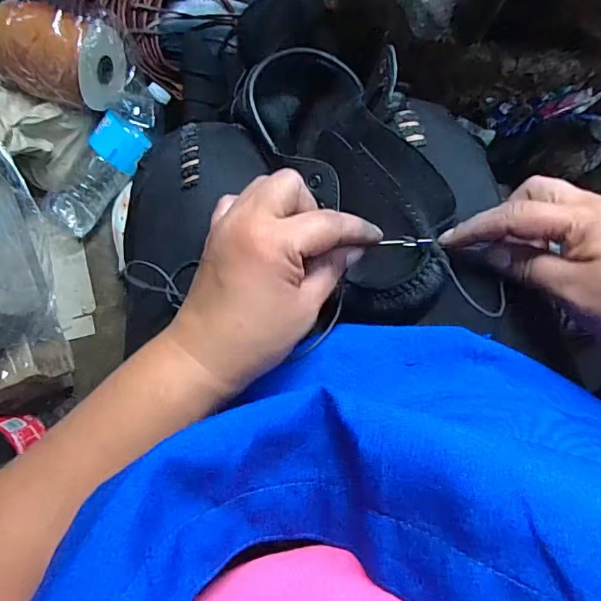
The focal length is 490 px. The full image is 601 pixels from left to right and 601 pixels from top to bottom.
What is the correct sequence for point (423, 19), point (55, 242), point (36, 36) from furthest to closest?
point (55, 242) → point (36, 36) → point (423, 19)

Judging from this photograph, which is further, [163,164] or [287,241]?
[163,164]

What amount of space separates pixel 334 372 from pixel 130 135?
1.784 ft

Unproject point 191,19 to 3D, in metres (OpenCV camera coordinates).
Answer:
(-0.159, -0.411, 0.708)

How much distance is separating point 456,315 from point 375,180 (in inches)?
3.97

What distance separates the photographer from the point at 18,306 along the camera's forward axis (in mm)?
491

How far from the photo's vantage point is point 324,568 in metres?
0.170

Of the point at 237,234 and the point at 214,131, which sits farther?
the point at 214,131

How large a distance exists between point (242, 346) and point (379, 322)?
10.8 centimetres

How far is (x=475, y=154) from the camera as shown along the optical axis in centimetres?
34.9

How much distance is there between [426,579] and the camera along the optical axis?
145mm

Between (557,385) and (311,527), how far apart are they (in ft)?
0.593

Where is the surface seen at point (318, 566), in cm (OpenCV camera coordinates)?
(0.6, 9.3, 17.1)

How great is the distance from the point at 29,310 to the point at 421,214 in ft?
1.373

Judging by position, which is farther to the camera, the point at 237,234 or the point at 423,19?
the point at 423,19

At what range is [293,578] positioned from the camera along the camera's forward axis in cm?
16.9

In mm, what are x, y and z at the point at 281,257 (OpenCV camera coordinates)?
(-9, -21, 240)

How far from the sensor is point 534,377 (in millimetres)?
283

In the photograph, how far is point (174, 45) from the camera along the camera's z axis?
697 millimetres

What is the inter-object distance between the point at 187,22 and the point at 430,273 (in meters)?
0.612

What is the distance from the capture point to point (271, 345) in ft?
0.815

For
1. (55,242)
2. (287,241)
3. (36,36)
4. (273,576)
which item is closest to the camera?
(273,576)

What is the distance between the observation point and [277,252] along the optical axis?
24.0 centimetres
